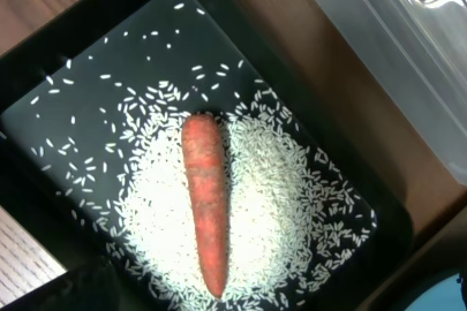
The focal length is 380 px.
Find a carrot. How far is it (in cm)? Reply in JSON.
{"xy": [201, 136], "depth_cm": 25.3}
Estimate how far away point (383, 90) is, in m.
0.313
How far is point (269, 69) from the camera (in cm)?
27.9
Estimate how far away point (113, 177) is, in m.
0.263
